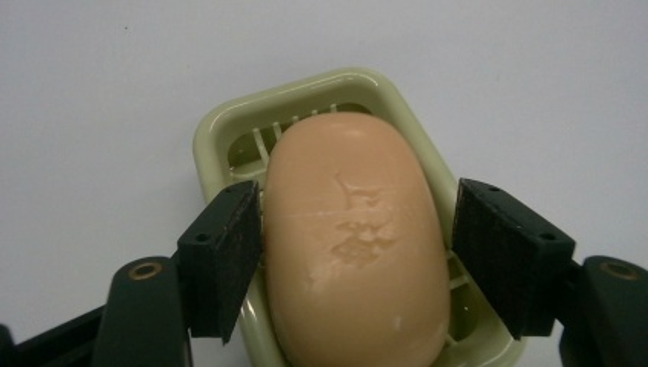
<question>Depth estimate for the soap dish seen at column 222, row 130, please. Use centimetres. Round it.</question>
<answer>Looks like 13 cm.</answer>
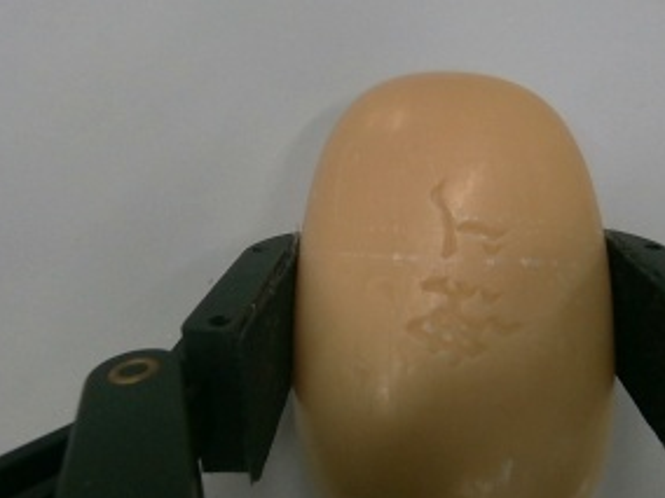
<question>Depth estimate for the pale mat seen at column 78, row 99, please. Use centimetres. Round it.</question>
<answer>Looks like 13 cm.</answer>
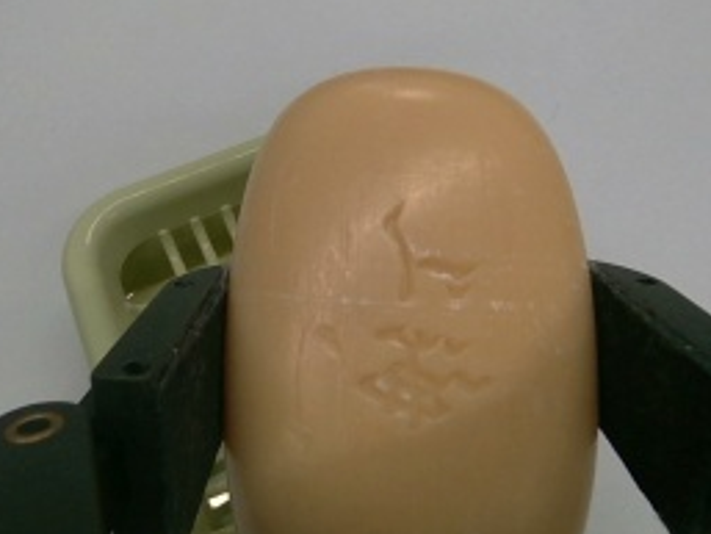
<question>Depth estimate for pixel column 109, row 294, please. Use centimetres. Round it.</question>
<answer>Looks like 14 cm.</answer>
